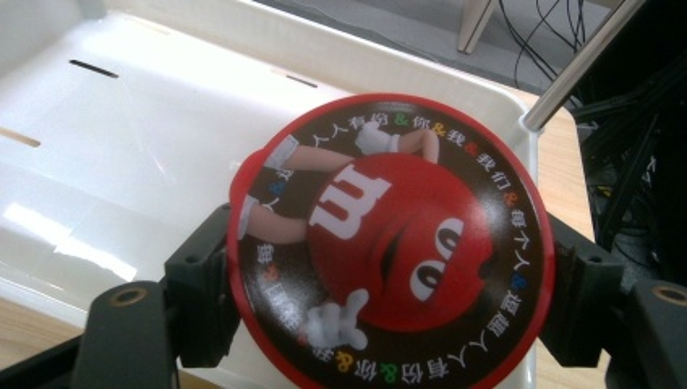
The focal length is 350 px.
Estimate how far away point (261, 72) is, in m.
0.253
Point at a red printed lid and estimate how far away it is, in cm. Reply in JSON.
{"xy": [389, 240], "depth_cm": 7.1}
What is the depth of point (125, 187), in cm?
19.0
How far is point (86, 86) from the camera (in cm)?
22.0
